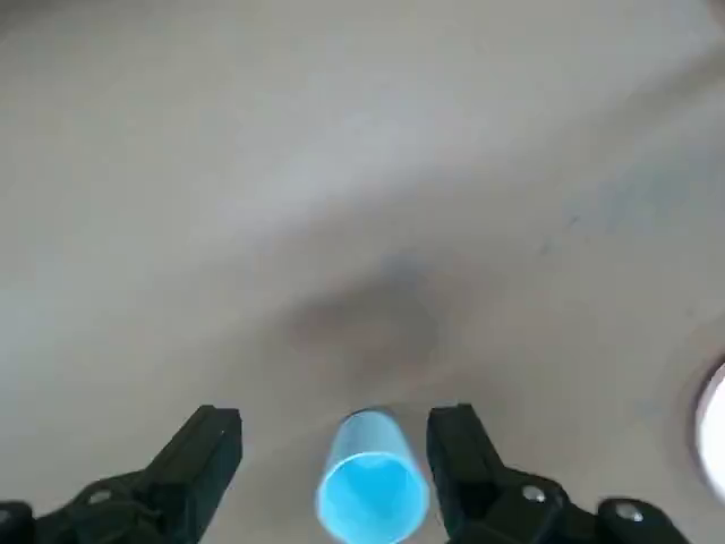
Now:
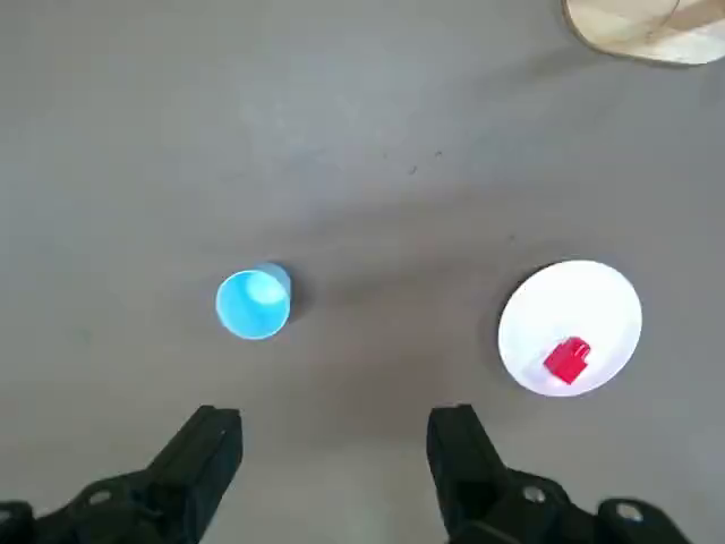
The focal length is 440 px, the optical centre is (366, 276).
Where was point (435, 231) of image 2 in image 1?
[586, 323]
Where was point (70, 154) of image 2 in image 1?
[77, 317]
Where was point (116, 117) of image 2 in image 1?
[131, 256]
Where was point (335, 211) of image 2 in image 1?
[447, 323]
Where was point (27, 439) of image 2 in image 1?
out of view
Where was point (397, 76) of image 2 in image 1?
[504, 129]
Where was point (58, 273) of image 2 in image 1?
[81, 477]
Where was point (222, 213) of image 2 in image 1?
[293, 356]
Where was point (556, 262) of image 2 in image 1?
out of view
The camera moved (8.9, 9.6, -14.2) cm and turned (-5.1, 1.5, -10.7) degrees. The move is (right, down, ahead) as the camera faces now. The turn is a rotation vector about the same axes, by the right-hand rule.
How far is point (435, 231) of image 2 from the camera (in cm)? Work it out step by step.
Match in image 1: (586, 323)
Lens distortion: small
With the camera's turn undone = (586, 323) rotated by (5.1, -1.5, 10.7) degrees = (561, 322)
Disparity in x = 561 - 435 = 126 px
Pixels from centre = 561 - 366 = 195 px
Depth = (focal length × move right - pixels from centre × move ahead) / disparity = (440 × 8.9 - 195 × (-14.2)) / 126 = (3916 - (-2769)) / 126 = 6685 / 126 = 53.1 cm
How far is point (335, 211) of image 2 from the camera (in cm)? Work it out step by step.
Match in image 1: (447, 323)
Lens distortion: small
With the camera's turn undone = (447, 323) rotated by (5.1, -1.5, 10.7) degrees = (428, 297)
Disparity in x = 428 - 335 = 93 px
Pixels from centre = 428 - 366 = 62 px
Depth = (focal length × move right - pixels from centre × move ahead) / disparity = (440 × 8.9 - 62 × (-14.2)) / 93 = (3916 - (-880.4)) / 93 = 4796.4 / 93 = 51.6 cm
